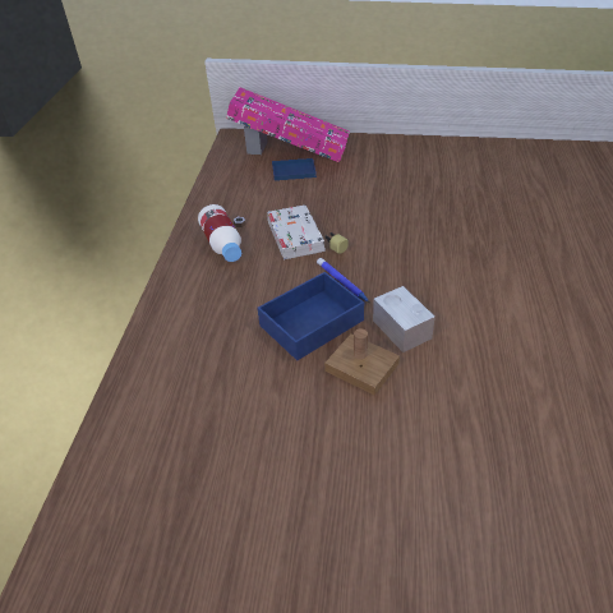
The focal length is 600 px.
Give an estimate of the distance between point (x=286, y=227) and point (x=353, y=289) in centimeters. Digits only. 19.0
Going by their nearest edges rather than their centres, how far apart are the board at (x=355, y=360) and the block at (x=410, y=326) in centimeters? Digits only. 2.2
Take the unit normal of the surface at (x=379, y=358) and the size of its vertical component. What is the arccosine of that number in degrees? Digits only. 0
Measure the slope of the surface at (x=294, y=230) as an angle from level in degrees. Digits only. 0
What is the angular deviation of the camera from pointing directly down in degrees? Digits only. 47
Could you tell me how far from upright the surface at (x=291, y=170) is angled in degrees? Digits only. 86
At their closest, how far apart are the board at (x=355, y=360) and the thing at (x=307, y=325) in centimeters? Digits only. 2.2
